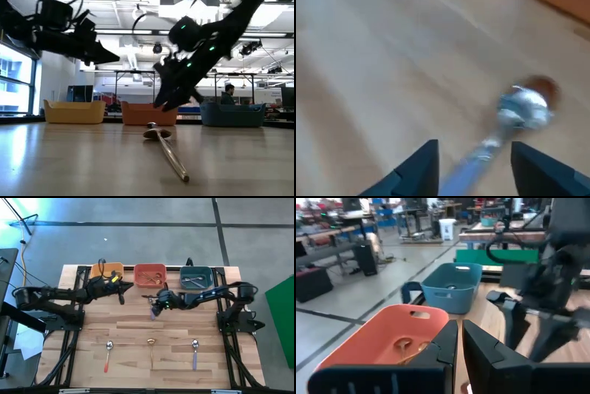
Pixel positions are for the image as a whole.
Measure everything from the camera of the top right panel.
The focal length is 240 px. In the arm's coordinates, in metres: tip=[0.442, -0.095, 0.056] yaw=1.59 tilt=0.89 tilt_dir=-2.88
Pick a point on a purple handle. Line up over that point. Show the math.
Purple handle: pixel (463, 176)
Where the gripper would land: (499, 176)
Gap right in the image ≈ -0.022 m
Gap up in the image ≈ -0.001 m
Image right, in the arm's axes = (cos(yaw), sin(yaw)) = (cos(1.59), sin(1.59)) = (-0.019, 1.000)
Image up, in the arm's axes = (-sin(yaw), cos(yaw)) = (-1.000, -0.019)
Move = gap right · image right + gap up · image up = -0.022 · (-0.019, 1.000) + (-0.001) · (-1.000, -0.019) = (0.001, -0.022) m
New position = tip + move = (0.442, -0.095) + (0.001, -0.022) = (0.443, -0.117) m
Distance to move = √(0.001² + (-0.022)²) = 0.022 m
Lined up before the move (within 0.02 m)? 0.022 ≥ 0.02, so no
